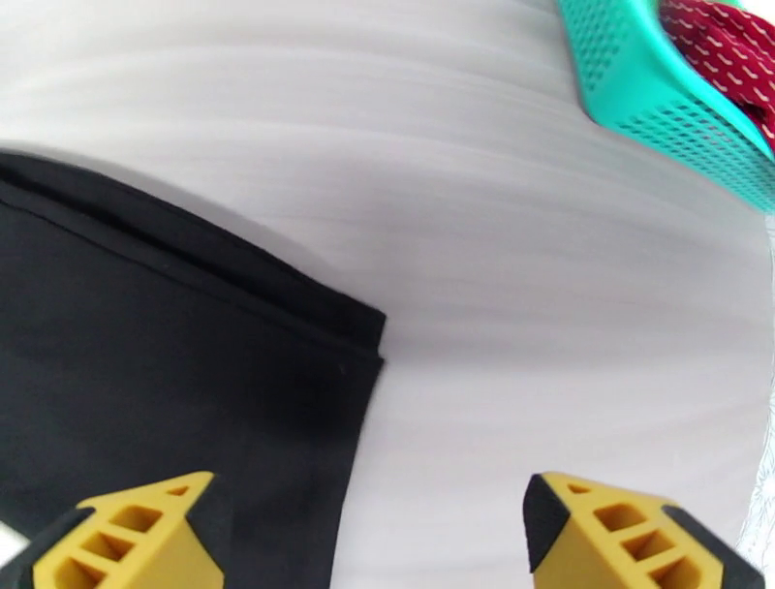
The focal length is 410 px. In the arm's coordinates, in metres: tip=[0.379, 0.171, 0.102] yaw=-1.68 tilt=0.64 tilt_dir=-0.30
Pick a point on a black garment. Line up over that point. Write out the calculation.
Black garment: pixel (166, 358)
Spot straight below the gripper: (360, 438)
Gap right in the image ≈ -0.088 m
Gap up in the image ≈ 0.034 m
Image right, in the arm's axes = (cos(yaw), sin(yaw)) = (cos(-1.68), sin(-1.68)) = (-0.109, -0.994)
Image up, in the arm's axes = (-sin(yaw), cos(yaw)) = (0.994, -0.109)
Move = gap right × image right + gap up × image up = -0.088 × (-0.109, -0.994) + 0.034 × (0.994, -0.109) = (0.043, 0.084) m
New position = tip + move = (0.379, 0.171) + (0.043, 0.084) = (0.422, 0.255) m
Length of the move = √(0.043² + 0.084²) = 0.094 m
Lined up to begin with (within 0.02 m)? 0.094 ≥ 0.02, so no
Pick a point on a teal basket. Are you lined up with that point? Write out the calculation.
Teal basket: pixel (659, 87)
Spot straight below the gripper: (360, 438)
Gap right in the image ≈ 0.141 m
Gap up in the image ≈ 0.161 m
Image right, in the arm's axes = (cos(yaw), sin(yaw)) = (cos(-1.68), sin(-1.68)) = (-0.109, -0.994)
Image up, in the arm's axes = (-sin(yaw), cos(yaw)) = (0.994, -0.109)
Move = gap right × image right + gap up × image up = 0.141 × (-0.109, -0.994) + 0.161 × (0.994, -0.109) = (0.145, -0.158) m
New position = tip + move = (0.379, 0.171) + (0.145, -0.158) = (0.524, 0.013) m
Length of the move = √(0.145² + (-0.158)²) = 0.214 m
Lined up (within 0.02 m)? 0.214 ≥ 0.02, so no
